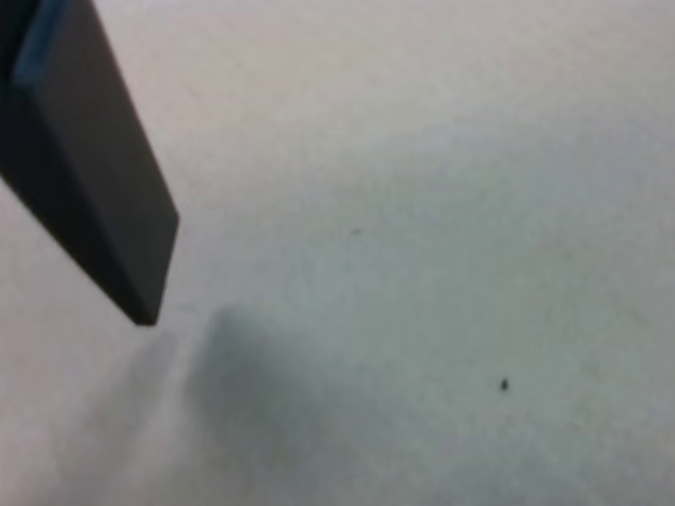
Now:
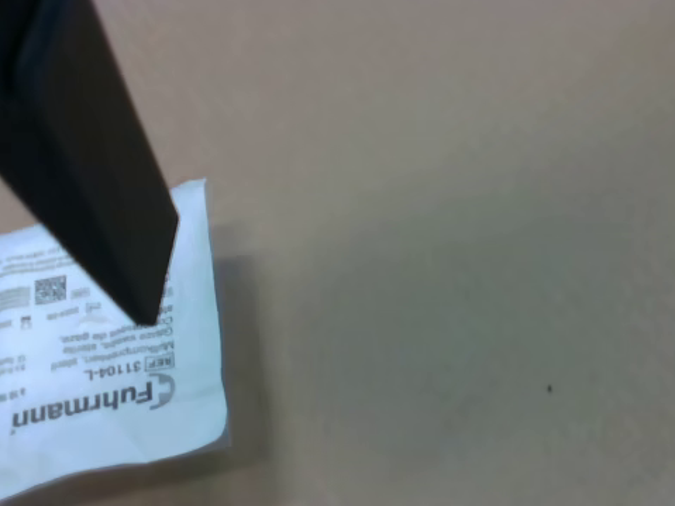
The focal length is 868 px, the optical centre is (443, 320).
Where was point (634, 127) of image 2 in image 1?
[647, 40]
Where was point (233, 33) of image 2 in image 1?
out of view
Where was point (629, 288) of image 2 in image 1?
[653, 233]
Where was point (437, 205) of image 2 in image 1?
[324, 115]
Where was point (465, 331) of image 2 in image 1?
[347, 289]
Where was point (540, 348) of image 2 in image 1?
[488, 319]
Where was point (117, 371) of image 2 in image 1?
out of view
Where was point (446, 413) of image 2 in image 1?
[284, 426]
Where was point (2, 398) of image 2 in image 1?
out of view
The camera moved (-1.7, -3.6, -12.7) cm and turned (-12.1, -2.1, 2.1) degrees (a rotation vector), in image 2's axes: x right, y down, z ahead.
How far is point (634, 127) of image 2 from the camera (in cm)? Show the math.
Match in image 1: (647, 40)
Lens distortion: small
Without the rotation = (647, 40) rotated by (12.1, 2.1, -2.1) degrees = (688, -194)
Shift in y = -194 - 127 = -321 px
Pixels from centre = -194 - 320 = -514 px
Depth = (focal length * move down - pixels from centre * move ahead) / shift = (868 * (-3.6) - (-514) * (-12.7)) / (-321) = (-3124.8 - 6527.8) / (-321) = -9652.6 / (-321) = 30.1 cm
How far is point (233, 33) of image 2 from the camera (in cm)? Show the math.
Match in image 1: out of view, so can't triangulate
Estimated depth ≈ 33.8 cm
